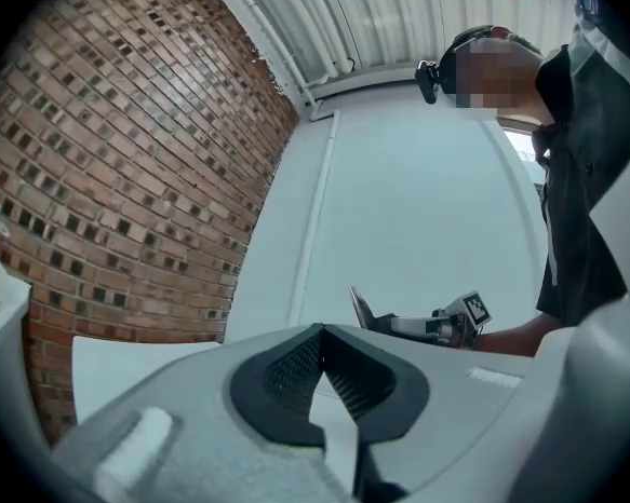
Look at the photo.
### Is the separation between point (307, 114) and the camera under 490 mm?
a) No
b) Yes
a)

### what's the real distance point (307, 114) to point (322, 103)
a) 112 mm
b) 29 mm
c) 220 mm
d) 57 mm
c)

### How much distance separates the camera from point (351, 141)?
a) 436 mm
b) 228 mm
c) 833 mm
c)

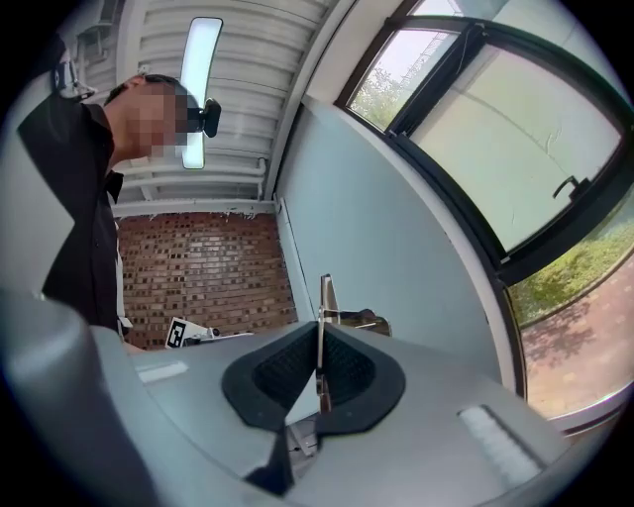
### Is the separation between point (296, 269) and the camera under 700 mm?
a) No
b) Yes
a)

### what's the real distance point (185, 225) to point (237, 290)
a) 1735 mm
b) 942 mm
b)

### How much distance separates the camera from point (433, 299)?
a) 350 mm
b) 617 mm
a)

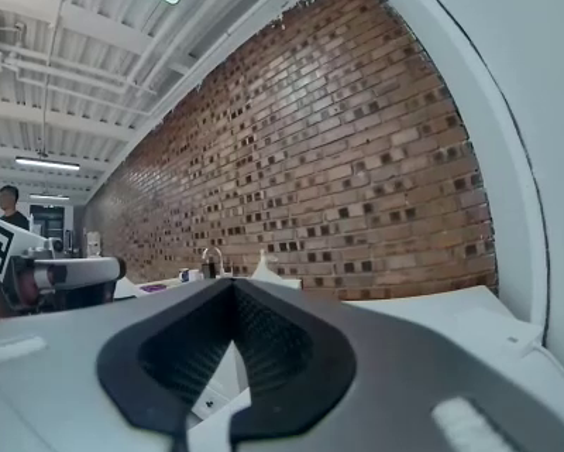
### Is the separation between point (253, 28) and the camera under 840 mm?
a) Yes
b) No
b)

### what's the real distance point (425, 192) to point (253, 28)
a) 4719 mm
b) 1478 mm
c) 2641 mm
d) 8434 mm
b)

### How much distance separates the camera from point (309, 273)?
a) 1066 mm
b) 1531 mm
a)

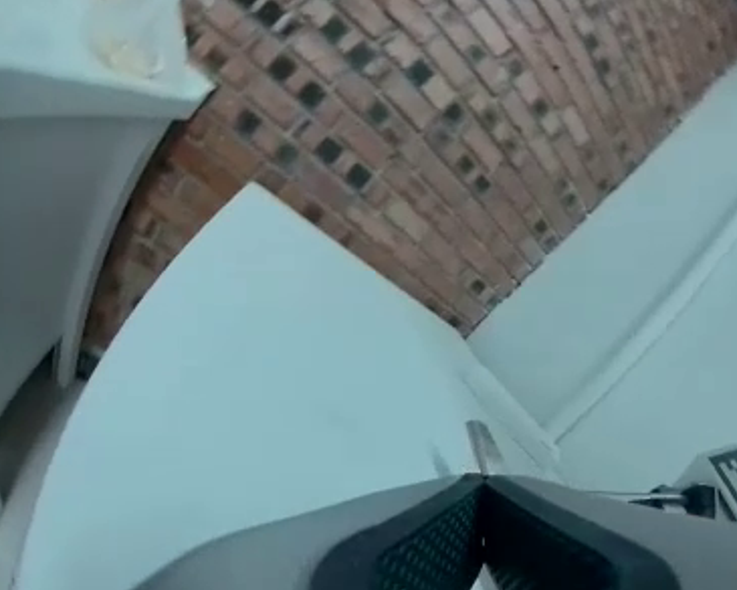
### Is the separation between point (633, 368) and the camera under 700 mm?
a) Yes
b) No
a)

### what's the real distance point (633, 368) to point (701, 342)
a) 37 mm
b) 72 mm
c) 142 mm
c)

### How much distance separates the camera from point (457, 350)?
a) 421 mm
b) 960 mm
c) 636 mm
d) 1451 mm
c)

